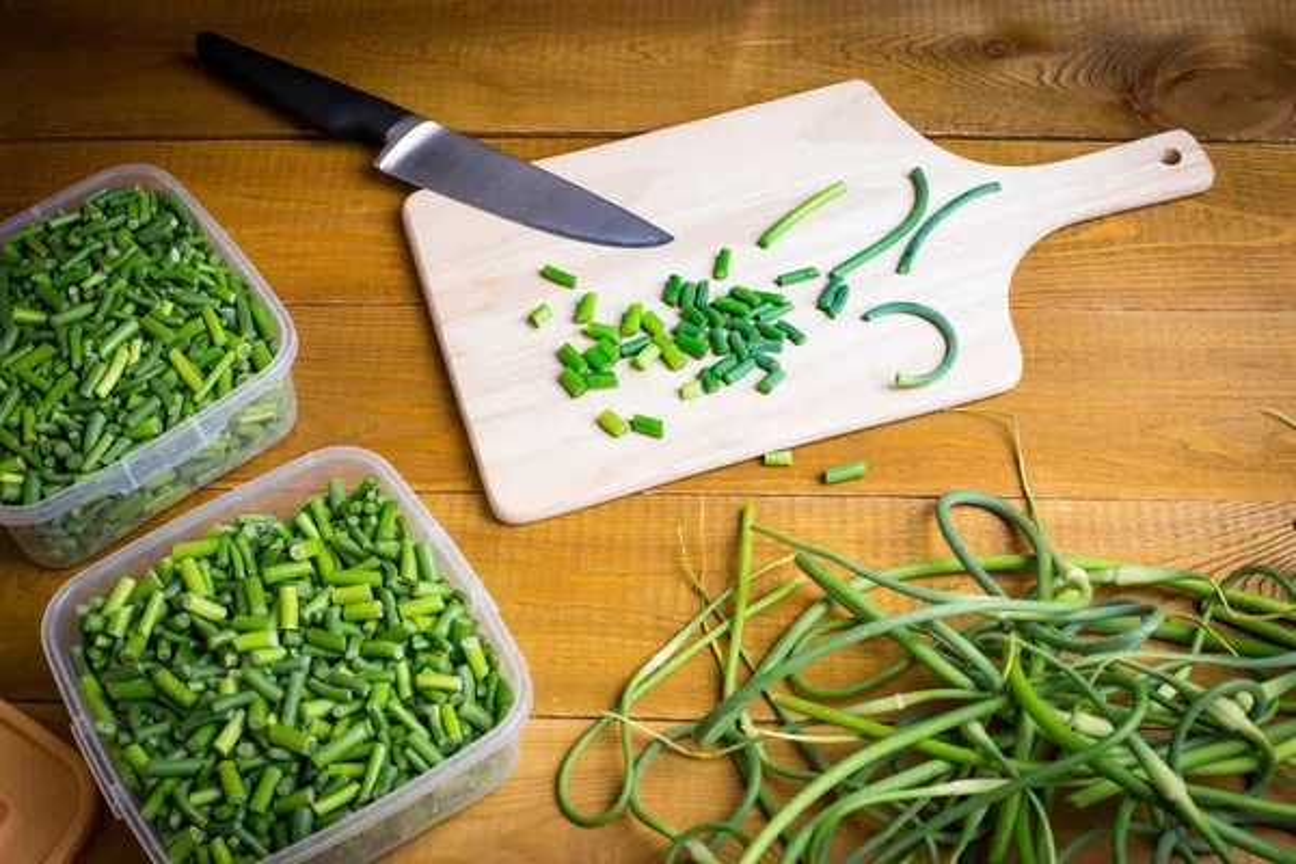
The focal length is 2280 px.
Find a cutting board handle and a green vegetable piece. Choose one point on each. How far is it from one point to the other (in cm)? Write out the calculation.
Cutting board handle: at (1117, 180), depth ≈ 134.7 cm
Green vegetable piece: at (940, 219), depth ≈ 132.2 cm
Difference in the image plane ≈ 11.1 cm
Depth difference = 134.7 − 132.2 = 2.5 cm
Total distance = √(difference in the image plane² + depth difference²) = √(11.1² + 2.5²) = 11.4 cm
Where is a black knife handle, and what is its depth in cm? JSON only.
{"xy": [301, 91], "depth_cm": 137.5}
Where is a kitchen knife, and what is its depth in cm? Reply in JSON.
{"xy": [433, 150], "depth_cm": 133.8}
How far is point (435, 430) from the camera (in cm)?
127.2
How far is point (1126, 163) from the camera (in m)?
1.354
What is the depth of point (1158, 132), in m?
1.388
